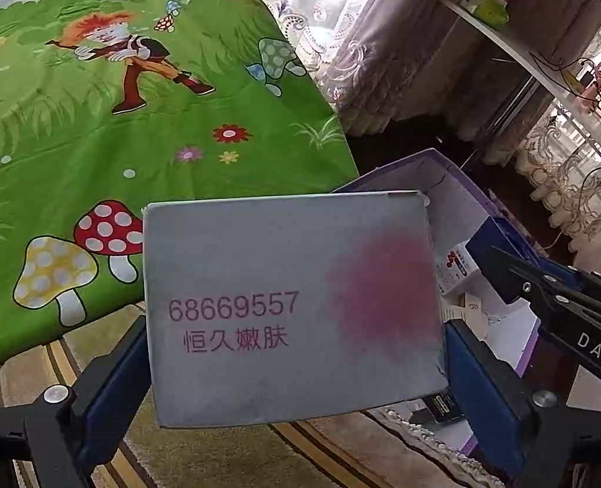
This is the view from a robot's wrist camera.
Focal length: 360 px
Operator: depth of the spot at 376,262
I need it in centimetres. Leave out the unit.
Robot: 10.4
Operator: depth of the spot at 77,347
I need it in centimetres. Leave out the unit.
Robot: 15.7
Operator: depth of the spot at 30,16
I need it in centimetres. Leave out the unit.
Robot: 33.7
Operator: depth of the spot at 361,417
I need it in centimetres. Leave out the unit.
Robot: 15.3
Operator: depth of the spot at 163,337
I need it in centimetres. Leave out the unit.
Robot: 9.1
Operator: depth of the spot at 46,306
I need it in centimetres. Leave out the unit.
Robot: 18.7
